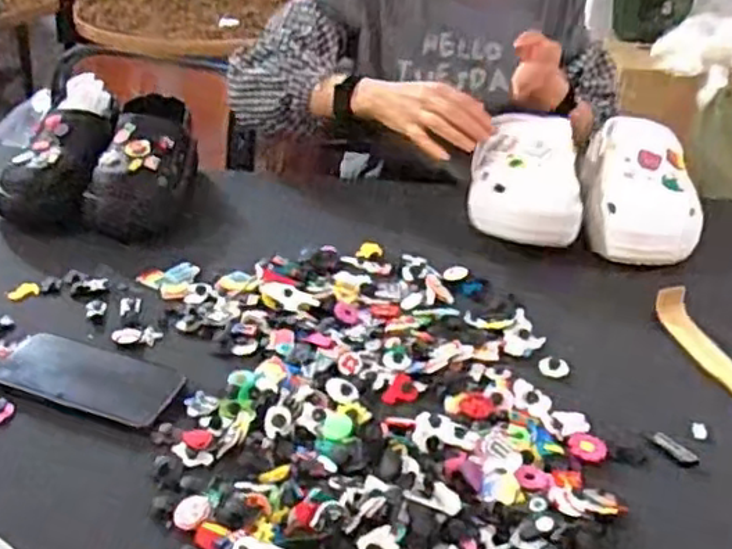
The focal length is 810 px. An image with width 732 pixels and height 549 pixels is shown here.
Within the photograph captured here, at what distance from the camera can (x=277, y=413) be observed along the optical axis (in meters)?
0.638

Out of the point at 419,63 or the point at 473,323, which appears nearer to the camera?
the point at 473,323

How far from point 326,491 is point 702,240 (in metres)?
0.582

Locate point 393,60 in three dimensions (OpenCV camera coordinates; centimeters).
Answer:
(3.4, -30.4, 119.3)

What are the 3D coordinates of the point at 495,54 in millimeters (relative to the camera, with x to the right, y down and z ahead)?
(177, -308, 1204)

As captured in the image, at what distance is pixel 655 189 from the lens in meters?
0.927

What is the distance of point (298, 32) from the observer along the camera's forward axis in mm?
1109

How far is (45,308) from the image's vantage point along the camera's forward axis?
0.764 metres

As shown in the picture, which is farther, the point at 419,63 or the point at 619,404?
the point at 419,63

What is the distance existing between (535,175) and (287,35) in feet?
1.322

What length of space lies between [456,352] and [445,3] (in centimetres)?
63.6

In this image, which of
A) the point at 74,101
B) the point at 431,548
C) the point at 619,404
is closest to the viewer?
the point at 431,548

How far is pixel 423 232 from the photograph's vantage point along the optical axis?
3.155 feet

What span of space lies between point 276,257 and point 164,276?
0.402ft

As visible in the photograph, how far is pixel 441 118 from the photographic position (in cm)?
96.2

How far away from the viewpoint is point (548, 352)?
2.521 feet

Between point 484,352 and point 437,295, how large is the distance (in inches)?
3.96

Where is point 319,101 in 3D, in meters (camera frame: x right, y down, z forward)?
(-0.062, -0.217, 1.043)

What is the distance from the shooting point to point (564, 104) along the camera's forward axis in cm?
119.0

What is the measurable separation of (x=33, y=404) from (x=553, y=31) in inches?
35.95

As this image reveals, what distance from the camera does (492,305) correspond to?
0.825 meters

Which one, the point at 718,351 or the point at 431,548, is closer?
the point at 431,548

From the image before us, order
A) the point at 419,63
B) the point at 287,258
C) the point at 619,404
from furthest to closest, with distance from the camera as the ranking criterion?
1. the point at 419,63
2. the point at 287,258
3. the point at 619,404
